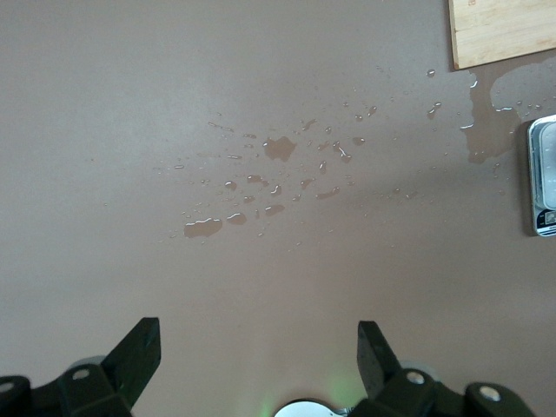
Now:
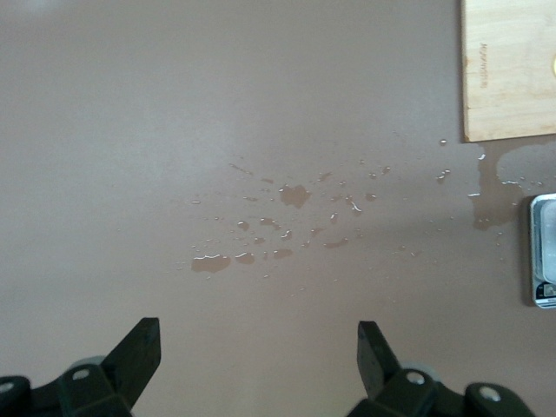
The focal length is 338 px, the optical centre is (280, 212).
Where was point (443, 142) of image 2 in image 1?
[431, 73]
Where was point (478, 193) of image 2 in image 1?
[471, 124]
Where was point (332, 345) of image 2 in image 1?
[334, 295]
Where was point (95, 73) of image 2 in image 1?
[52, 39]
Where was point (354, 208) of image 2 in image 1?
[343, 154]
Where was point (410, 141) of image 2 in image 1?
[395, 75]
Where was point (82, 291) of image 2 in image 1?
[80, 269]
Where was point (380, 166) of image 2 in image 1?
[365, 107]
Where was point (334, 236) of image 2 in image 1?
[325, 186]
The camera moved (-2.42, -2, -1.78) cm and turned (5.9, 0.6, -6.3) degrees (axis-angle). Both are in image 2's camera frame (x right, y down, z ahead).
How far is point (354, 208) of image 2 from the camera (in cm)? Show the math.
Match in image 1: (343, 154)
Lens distortion: small
Without the rotation = (343, 154) rotated by (-5.9, -0.6, 6.3) degrees = (343, 196)
Shift in y = 196 - 208 = -12 px
Pixels from centre = 196 - 212 = -16 px
Depth = (focal length · move down - pixels from centre · move ahead) / shift = (338 · (-2) - (-16) · (-1.78)) / (-12) = (-676 - 28.48) / (-12) = -704.48 / (-12) = 58.7 cm
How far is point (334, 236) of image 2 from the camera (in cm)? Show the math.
Match in image 1: (325, 186)
Lens distortion: small
Without the rotation = (325, 186) rotated by (-5.9, -0.6, 6.3) degrees = (322, 226)
Shift in x = 322 - 334 = -12 px
Pixels from centre = 322 - 280 = 42 px
Depth = (focal length · move right - pixels from centre · move ahead) / shift = (338 · (-2.42) - 42 · (-1.78)) / (-12) = (-817.96 - (-74.76)) / (-12) = -743.2 / (-12) = 61.9 cm
